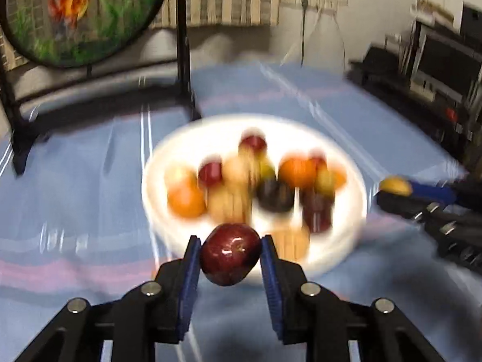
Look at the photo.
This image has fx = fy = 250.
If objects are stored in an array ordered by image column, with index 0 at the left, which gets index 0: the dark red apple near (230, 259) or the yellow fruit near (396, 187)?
The dark red apple.
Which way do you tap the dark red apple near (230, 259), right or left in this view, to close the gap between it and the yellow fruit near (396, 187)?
Right.
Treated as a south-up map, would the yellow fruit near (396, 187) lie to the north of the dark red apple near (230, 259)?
No.
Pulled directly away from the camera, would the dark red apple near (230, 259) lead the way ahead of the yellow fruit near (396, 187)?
No.
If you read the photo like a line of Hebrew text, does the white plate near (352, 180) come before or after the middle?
Before.
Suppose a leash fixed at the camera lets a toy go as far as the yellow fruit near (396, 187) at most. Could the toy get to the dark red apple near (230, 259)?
Yes.
